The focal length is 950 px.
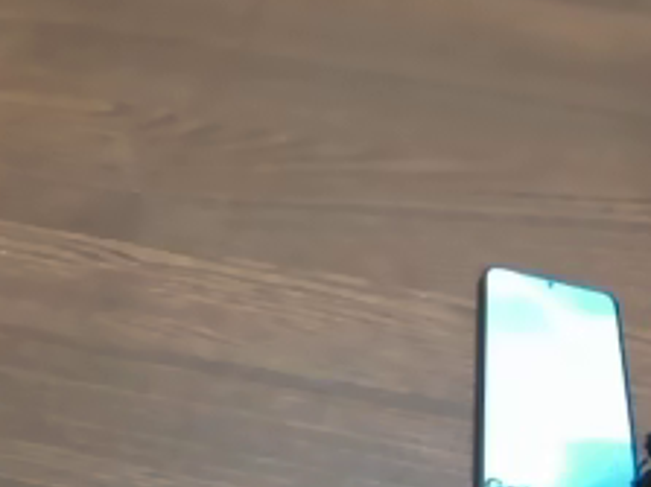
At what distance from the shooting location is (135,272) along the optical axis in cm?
51.5

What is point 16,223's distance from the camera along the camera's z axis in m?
0.52

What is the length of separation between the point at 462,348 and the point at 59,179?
249 millimetres

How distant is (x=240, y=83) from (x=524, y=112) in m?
0.20

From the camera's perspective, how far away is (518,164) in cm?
65.1

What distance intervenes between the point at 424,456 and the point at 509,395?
59mm

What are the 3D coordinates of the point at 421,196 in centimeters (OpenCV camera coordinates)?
(5.8, -3.0, 60.7)

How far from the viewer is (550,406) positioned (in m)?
0.50

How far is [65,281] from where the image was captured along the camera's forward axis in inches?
19.66

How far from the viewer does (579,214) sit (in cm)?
62.6

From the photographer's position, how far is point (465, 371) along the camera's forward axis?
516 mm

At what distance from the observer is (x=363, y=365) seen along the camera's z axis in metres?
0.50

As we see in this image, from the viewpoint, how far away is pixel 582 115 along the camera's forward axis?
0.70m

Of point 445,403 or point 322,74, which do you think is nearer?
point 445,403

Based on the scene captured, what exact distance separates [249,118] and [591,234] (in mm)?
227

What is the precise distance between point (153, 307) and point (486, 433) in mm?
178

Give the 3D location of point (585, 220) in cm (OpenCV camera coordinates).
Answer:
(16.0, -1.6, 62.3)

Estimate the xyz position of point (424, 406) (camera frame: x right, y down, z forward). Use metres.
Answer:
(0.047, 0.081, 0.495)

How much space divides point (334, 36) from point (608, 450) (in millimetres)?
367

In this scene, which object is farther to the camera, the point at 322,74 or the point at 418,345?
the point at 322,74
